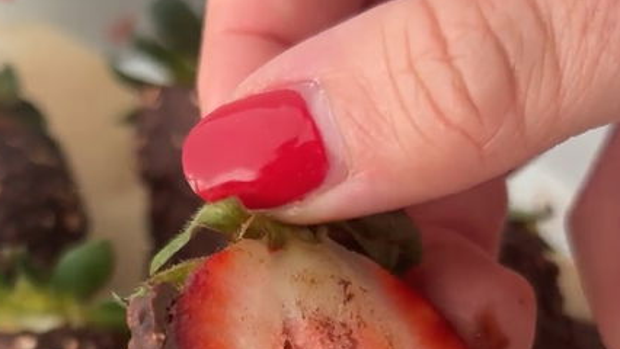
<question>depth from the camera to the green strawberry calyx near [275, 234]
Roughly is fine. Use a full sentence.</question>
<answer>The distance between the lens and the green strawberry calyx near [275, 234] is 19 cm.</answer>
